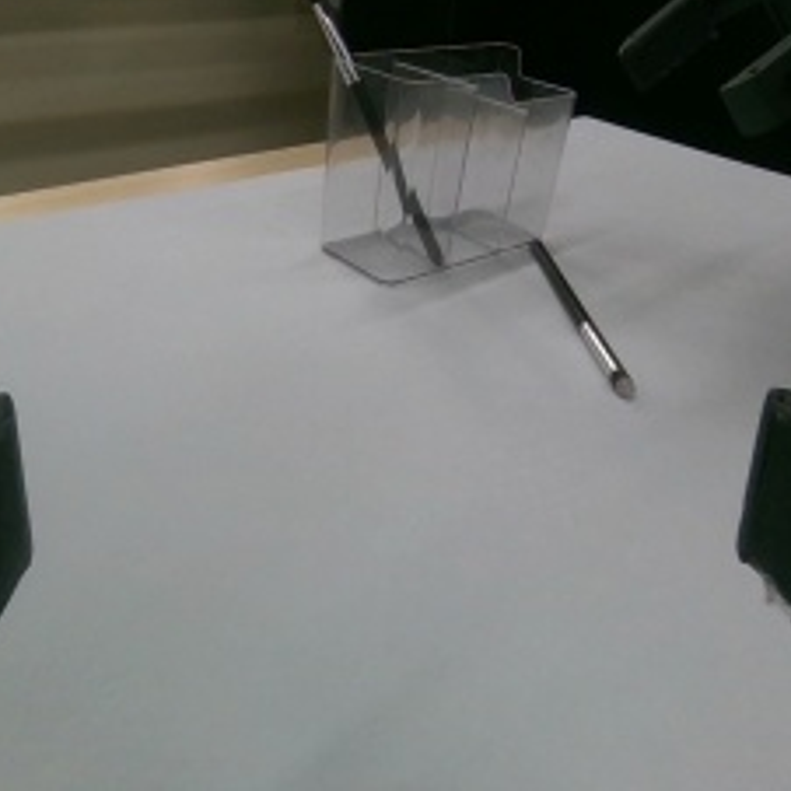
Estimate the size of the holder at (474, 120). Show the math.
Physical span ~ 11.8 cm
Edge pixels: (448, 47), (448, 264)
Span in the image = 264 - 47 = 217 px
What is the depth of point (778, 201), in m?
0.53
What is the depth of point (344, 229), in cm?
39.5
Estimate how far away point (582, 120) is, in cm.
69.1
